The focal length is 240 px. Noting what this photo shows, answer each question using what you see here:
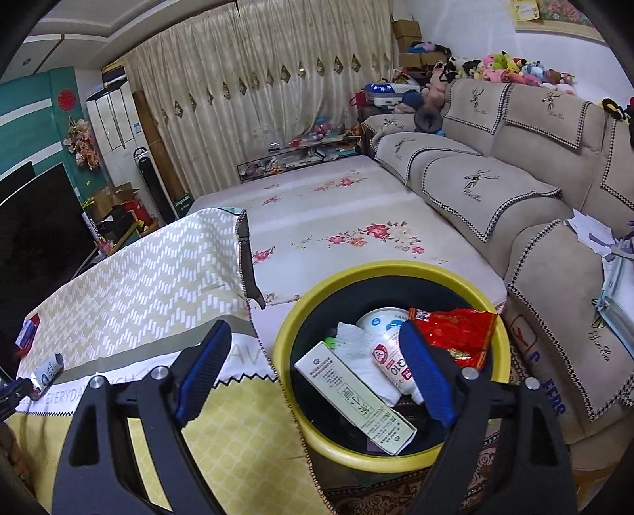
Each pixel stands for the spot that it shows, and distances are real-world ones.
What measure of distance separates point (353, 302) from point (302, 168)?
2128 millimetres

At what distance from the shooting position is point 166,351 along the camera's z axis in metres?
0.190

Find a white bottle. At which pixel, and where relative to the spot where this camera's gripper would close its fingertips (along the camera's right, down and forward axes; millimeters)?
(392, 364), offset (77, 67, 88)

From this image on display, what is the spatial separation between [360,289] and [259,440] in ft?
0.697

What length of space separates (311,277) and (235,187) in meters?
1.699

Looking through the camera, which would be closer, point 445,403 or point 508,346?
point 445,403

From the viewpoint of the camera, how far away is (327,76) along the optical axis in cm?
206.3

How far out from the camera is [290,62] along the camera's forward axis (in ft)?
6.311

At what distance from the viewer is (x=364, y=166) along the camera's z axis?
196.3cm

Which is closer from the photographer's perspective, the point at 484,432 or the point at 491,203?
the point at 484,432

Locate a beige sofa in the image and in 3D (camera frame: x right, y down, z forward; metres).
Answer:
[514,190], at (0.794, -0.275, 0.691)

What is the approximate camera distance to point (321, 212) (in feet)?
4.746

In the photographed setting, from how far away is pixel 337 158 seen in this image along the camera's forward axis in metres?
2.228

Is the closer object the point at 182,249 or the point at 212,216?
the point at 182,249

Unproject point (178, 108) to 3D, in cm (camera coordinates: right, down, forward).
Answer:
(-147.8, -164.9, 197.5)

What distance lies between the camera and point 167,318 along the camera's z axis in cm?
22.5

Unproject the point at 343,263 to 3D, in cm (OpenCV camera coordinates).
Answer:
(12.6, 1.5, 103.9)

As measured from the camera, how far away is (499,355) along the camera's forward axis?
0.536 ft

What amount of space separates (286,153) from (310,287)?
1832mm

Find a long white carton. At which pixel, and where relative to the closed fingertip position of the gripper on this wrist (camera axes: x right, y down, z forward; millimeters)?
[356,400], offset (32, 74, 37)

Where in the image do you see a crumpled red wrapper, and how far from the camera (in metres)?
(455, 332), 0.215 metres

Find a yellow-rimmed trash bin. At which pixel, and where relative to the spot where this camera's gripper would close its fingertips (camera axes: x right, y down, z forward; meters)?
[300, 328], offset (-0.016, 0.038, 0.126)
